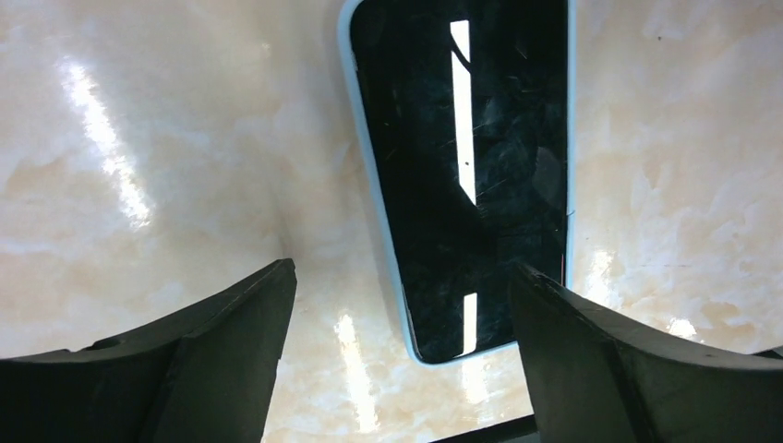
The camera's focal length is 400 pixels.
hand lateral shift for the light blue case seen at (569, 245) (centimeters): right 7
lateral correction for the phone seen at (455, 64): right
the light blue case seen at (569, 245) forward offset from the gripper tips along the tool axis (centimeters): 2
